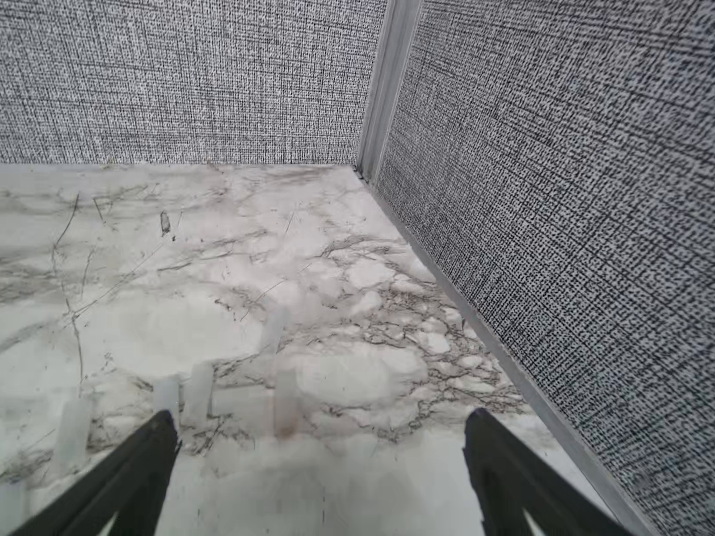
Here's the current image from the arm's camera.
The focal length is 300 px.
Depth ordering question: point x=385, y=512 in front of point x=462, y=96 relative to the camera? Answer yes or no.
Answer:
Yes.
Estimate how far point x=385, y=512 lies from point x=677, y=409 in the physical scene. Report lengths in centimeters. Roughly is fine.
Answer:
23 cm.
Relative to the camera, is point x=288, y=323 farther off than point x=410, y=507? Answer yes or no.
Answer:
Yes.
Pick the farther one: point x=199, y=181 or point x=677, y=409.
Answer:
Point x=199, y=181.
